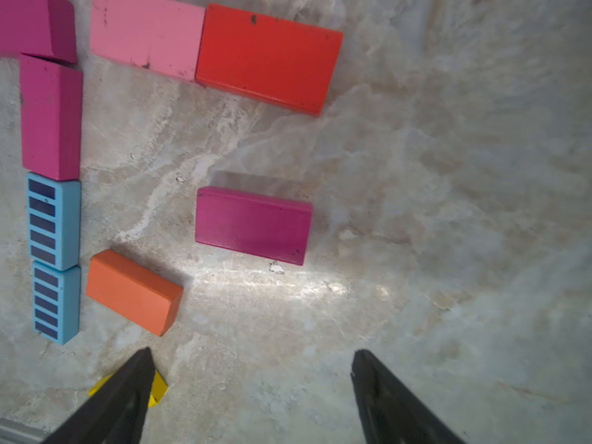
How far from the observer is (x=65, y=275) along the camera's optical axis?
15.1 cm

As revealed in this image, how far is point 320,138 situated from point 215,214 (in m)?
0.066

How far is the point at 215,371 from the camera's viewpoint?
17.1cm

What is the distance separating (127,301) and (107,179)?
0.076 meters

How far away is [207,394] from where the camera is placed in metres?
0.177

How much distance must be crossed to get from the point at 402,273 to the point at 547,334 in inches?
2.85

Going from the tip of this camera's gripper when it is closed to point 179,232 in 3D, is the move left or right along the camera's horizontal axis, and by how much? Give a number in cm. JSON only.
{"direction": "left", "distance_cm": 6.0}

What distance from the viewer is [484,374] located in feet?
0.503

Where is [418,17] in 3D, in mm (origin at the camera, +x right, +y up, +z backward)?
(51, 82, -117)

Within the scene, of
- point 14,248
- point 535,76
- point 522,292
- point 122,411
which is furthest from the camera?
point 14,248

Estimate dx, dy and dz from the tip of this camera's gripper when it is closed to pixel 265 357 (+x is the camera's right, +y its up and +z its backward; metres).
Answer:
(-0.007, -0.034, -0.070)

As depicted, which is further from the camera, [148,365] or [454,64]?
[454,64]

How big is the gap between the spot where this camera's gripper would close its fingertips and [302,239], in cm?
5.7

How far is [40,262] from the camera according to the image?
0.490ft

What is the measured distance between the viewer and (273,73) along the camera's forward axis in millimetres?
111

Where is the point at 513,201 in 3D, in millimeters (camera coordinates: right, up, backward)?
(98, 9, -132)

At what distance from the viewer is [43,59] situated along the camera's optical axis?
4.85 inches

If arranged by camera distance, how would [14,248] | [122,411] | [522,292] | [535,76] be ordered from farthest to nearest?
[14,248]
[522,292]
[535,76]
[122,411]

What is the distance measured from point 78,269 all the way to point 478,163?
0.822 feet

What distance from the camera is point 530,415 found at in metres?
0.156

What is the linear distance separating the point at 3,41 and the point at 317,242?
207 mm

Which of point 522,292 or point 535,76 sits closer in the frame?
point 535,76

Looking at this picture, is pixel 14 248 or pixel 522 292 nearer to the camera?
pixel 522 292

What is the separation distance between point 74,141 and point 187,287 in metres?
0.111

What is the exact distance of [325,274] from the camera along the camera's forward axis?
0.148 meters

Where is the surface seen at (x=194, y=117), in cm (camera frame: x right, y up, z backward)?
(-5.7, 5.4, -13.2)

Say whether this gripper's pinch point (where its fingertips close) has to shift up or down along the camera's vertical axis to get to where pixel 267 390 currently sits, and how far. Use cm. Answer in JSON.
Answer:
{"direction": "down", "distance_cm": 5.8}
